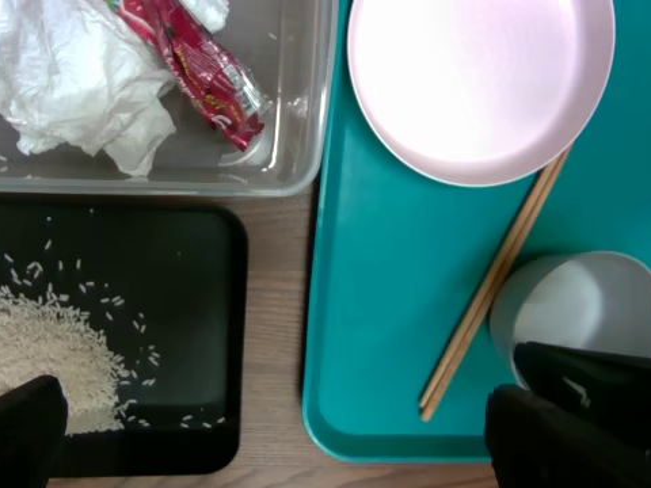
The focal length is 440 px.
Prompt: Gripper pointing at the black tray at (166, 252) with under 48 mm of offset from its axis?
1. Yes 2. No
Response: 2. No

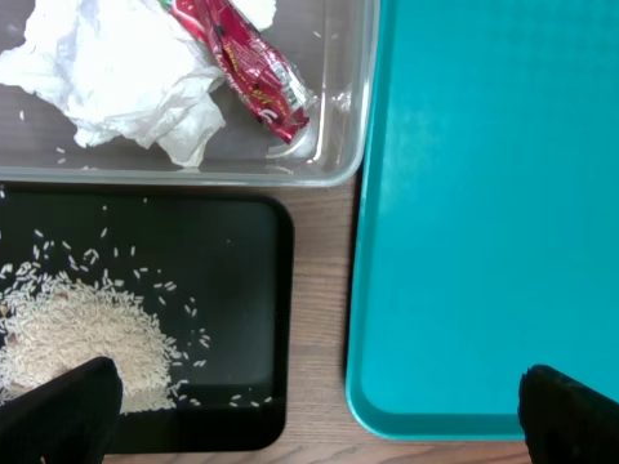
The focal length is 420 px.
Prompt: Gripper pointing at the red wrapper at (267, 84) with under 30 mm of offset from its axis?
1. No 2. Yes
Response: 1. No

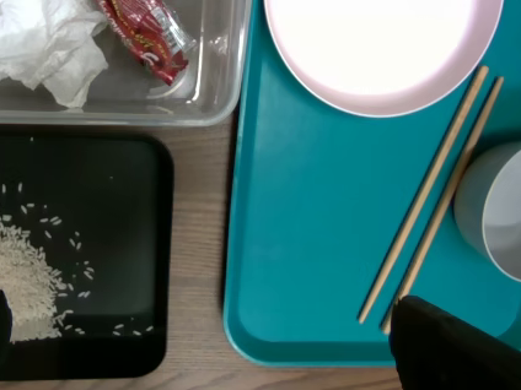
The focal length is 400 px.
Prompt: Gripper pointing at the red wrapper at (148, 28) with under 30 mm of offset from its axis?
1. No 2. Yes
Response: 1. No

